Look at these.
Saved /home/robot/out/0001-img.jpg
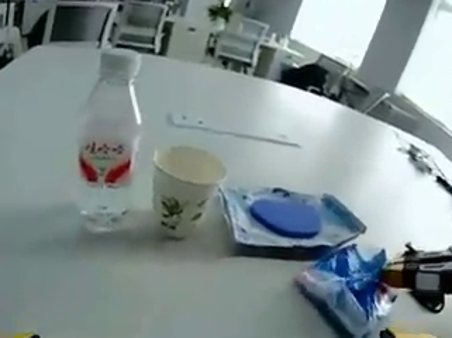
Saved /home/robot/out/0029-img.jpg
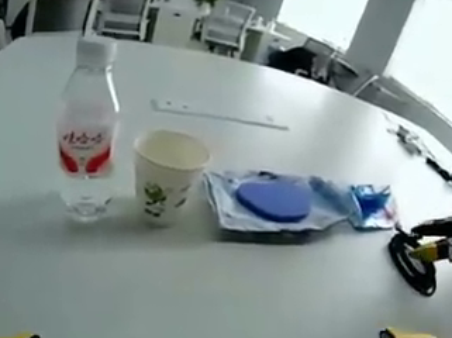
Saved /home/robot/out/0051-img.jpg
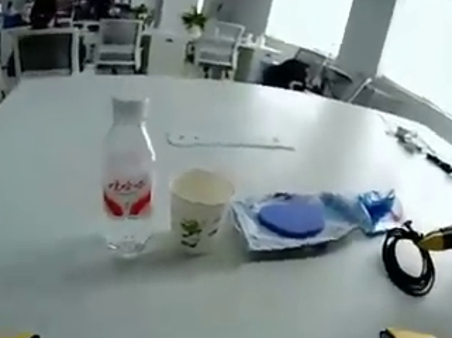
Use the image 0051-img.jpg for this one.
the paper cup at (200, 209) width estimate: 0.060 meters
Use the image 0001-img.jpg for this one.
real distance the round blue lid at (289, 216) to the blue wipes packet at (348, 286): 0.128 meters
